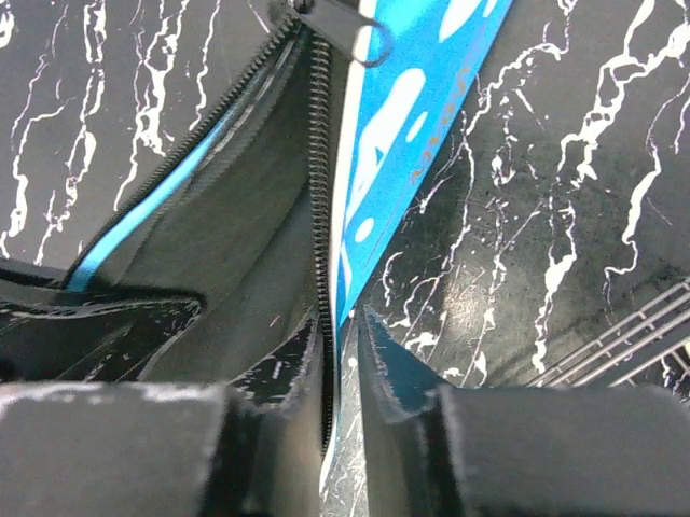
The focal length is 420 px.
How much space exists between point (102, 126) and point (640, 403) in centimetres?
39.5

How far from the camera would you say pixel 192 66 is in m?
0.320

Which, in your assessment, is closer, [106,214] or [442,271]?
[442,271]

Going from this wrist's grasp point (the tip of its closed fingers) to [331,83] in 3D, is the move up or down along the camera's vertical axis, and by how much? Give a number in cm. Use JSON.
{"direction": "up", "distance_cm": 6.5}

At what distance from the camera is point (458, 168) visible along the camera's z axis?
290mm

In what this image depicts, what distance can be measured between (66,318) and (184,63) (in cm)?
25.1

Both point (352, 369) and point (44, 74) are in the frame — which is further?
point (44, 74)

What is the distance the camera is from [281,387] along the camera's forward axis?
0.080 metres

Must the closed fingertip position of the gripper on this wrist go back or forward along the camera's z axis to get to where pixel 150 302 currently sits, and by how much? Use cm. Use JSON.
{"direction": "forward", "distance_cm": 2.7}

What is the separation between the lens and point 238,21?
31.2 cm

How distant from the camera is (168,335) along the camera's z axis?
0.637 feet

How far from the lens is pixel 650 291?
273mm

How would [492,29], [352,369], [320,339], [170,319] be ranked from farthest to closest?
[352,369] > [492,29] > [170,319] > [320,339]

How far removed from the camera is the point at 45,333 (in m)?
0.137

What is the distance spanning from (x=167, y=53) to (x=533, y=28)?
266 millimetres

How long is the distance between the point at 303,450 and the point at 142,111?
34.0 cm

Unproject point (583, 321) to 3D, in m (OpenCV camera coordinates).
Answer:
(0.158, 0.039, 0.282)

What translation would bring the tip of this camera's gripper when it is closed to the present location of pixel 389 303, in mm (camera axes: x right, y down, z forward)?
(31, 9, 155)

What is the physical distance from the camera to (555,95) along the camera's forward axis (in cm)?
27.7

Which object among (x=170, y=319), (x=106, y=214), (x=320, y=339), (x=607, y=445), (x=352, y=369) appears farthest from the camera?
(x=106, y=214)

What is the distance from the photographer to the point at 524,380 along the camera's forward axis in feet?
0.954

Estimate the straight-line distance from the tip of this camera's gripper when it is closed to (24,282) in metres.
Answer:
0.115

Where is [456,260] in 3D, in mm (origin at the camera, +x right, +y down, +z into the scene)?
(75, -2, 294)

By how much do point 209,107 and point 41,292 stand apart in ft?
0.721

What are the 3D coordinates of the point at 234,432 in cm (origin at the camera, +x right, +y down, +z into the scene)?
(-1.1, 1.6, 4.0)

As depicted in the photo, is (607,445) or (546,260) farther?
(546,260)

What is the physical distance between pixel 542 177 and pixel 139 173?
30.1 cm
